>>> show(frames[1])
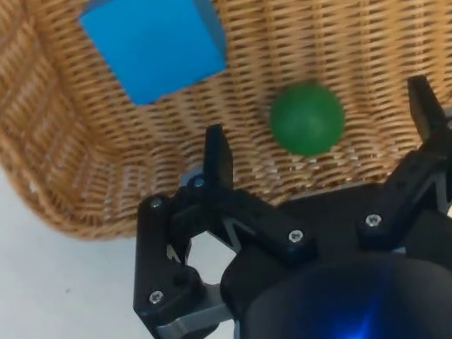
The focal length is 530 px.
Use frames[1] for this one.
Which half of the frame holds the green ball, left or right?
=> Right.
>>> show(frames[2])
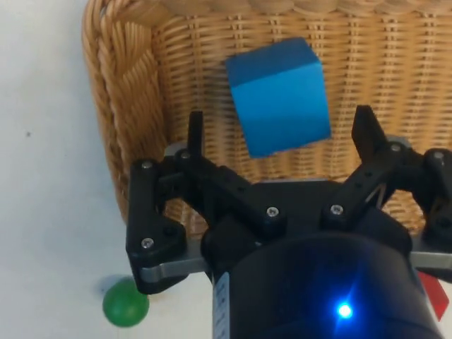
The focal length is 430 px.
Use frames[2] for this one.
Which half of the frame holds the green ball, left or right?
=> Left.
